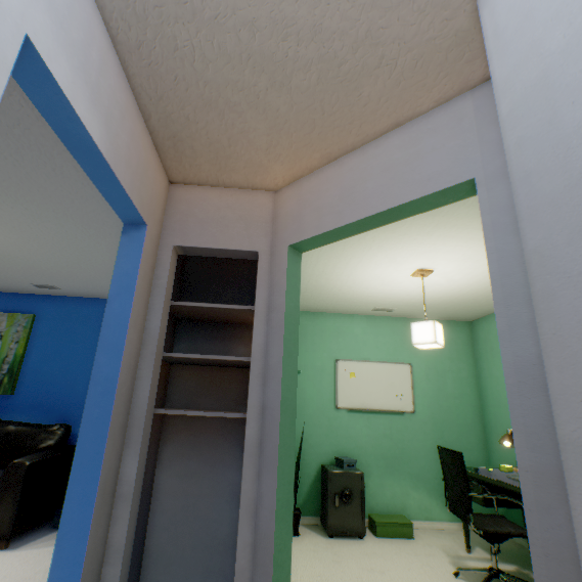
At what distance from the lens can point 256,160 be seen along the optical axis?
5.79 feet

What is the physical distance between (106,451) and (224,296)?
4.19 ft

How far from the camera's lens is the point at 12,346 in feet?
12.8

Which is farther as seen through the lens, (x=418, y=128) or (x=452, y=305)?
(x=452, y=305)

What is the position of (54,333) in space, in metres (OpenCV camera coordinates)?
(-3.02, 0.56, 4.03)

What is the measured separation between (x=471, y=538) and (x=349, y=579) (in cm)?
185

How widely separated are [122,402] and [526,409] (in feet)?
5.02

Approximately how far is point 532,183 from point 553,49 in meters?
0.28

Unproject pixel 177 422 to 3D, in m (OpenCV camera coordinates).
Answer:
(-0.74, 0.86, 2.07)

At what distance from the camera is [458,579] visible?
259 cm

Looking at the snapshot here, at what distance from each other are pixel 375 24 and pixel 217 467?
7.58 ft

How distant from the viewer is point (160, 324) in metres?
1.68

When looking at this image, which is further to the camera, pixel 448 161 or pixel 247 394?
pixel 247 394

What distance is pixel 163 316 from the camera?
5.64 feet

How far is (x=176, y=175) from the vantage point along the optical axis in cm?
190

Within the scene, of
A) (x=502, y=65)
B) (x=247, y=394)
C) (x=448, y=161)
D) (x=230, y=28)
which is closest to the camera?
(x=502, y=65)

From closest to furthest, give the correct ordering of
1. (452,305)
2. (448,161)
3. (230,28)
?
(230,28) → (448,161) → (452,305)

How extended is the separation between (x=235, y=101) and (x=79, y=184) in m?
1.22

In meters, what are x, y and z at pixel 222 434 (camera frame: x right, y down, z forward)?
(-0.45, 0.93, 2.07)

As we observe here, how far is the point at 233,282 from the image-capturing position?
2423mm

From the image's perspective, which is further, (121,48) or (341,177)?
(341,177)

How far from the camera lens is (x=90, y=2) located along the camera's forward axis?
3.50ft

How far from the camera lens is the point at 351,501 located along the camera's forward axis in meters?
3.36
